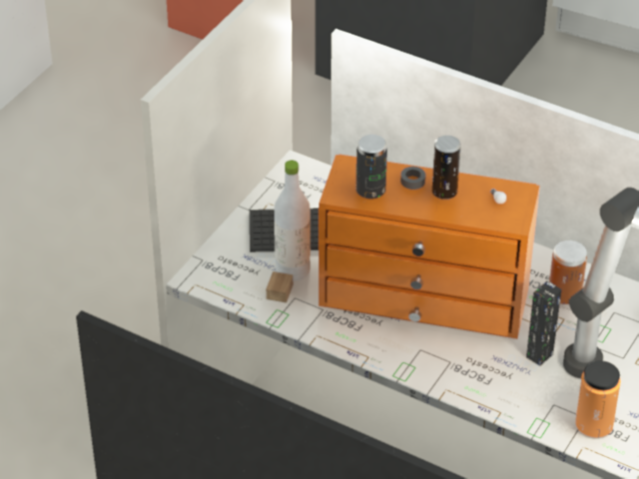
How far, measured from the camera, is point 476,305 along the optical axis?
3822mm

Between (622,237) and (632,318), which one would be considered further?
(632,318)

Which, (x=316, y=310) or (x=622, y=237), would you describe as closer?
(x=622, y=237)

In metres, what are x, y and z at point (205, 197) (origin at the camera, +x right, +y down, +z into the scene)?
(-0.249, -0.093, 4.015)

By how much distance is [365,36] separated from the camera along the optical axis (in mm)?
5345

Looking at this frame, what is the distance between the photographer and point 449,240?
3.717 metres

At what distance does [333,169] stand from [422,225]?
0.717ft

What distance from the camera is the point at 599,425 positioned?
364.5cm

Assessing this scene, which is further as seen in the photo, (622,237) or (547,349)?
(547,349)

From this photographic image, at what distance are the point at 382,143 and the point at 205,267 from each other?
0.574 m

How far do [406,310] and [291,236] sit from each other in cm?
29.3

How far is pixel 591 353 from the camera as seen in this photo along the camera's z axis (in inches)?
148.24

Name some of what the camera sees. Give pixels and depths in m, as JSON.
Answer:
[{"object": "jar", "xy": [371, 167], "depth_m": 3.689}]

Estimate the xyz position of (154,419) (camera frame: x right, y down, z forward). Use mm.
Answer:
(-342, 373, 3808)

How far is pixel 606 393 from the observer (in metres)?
3.583

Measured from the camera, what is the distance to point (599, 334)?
388.6cm

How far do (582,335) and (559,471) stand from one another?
2.569ft

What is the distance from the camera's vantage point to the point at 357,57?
4360 millimetres
